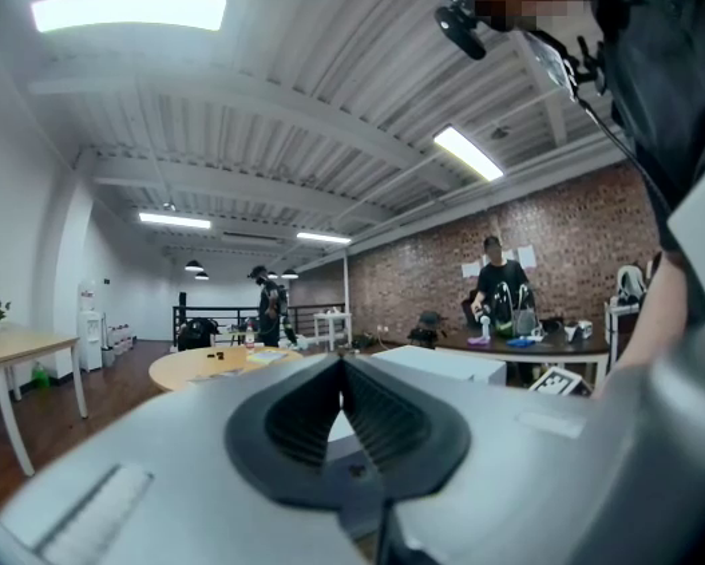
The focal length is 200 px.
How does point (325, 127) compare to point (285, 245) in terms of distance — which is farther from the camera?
point (285, 245)

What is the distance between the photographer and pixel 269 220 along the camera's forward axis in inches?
163.50

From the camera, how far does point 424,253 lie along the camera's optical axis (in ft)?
12.090

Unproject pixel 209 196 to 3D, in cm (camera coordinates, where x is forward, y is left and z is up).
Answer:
(279.5, 246.8, 144.8)

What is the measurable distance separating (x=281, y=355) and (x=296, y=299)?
4.223 metres

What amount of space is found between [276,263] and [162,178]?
11.948 feet

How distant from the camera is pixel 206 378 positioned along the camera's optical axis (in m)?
0.758

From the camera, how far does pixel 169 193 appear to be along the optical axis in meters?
1.966

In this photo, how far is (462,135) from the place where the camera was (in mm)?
1272

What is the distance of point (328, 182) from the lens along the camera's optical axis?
288.3 cm

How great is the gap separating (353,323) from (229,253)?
3777mm

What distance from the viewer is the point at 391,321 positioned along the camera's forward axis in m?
4.322

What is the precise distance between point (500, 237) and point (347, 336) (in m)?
3.706

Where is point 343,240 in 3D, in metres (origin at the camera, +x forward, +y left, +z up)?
(4.068, 0.188, 0.866)

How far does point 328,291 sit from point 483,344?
175.43 inches

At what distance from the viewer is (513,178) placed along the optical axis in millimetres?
2104

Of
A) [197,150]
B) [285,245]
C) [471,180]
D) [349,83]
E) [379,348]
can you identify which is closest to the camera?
[349,83]

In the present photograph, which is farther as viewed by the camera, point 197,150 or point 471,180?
point 471,180

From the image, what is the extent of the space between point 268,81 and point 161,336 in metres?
5.792

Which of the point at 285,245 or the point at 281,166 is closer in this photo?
the point at 281,166

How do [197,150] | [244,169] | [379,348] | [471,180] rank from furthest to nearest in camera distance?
1. [379,348]
2. [471,180]
3. [244,169]
4. [197,150]

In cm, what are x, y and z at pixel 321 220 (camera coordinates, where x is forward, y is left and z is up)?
(439.3, 69.3, 141.3)

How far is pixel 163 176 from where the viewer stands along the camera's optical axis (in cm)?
174.5
